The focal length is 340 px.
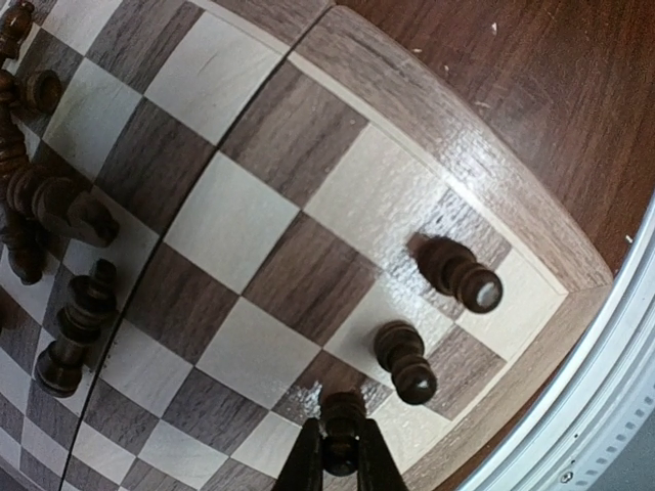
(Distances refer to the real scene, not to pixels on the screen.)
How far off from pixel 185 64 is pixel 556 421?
0.765 feet

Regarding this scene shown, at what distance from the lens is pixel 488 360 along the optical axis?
109 mm

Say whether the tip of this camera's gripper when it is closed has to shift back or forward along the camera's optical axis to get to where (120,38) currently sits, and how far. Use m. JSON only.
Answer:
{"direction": "back", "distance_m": 0.017}

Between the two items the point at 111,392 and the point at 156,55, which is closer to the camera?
the point at 156,55

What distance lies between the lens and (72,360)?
3.41 inches

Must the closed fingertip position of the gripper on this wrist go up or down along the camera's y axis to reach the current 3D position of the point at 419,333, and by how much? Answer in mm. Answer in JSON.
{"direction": "up", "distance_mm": 30}

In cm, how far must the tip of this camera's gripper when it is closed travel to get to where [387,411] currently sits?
2.4

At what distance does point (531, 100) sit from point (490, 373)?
106mm

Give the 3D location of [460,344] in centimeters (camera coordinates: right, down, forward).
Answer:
(4.1, 2.9, 10.6)

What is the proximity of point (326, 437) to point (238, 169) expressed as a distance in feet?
0.26

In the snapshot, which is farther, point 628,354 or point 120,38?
point 628,354

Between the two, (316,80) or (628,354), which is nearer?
(316,80)

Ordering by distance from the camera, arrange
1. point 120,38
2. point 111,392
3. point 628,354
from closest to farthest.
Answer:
point 120,38 < point 111,392 < point 628,354

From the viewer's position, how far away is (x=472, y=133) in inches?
3.57

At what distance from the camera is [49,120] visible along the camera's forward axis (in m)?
0.08

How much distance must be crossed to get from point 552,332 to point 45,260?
183 mm

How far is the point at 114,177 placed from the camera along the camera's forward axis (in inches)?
3.38

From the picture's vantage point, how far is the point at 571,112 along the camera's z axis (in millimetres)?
114

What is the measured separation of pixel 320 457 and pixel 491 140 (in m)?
0.10

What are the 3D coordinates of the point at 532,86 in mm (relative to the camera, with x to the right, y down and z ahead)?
(78, -67, 111)

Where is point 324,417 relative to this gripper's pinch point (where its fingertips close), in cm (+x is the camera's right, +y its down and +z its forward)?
(-0.5, -0.2, 0.6)

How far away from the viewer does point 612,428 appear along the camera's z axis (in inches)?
6.21

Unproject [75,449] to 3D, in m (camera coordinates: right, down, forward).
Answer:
(-0.119, 0.088, 0.109)

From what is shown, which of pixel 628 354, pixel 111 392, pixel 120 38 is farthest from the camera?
pixel 628 354

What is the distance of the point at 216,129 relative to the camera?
0.281ft

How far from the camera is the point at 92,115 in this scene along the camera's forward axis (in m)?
0.08

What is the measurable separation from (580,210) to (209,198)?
0.479 ft
